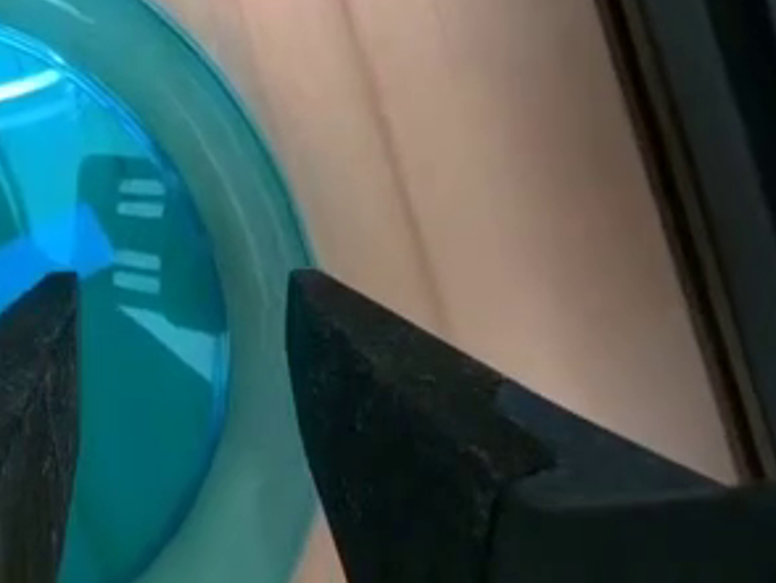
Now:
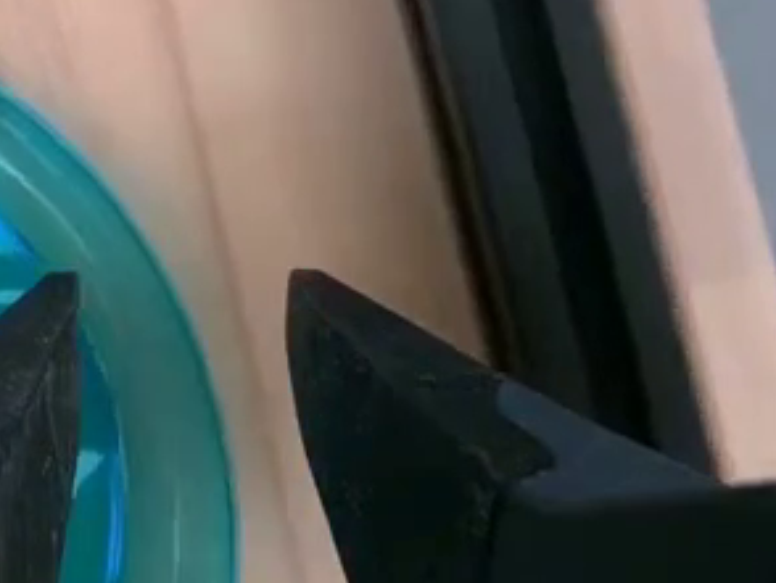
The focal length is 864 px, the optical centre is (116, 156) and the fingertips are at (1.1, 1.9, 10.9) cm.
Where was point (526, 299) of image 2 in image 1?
[695, 115]
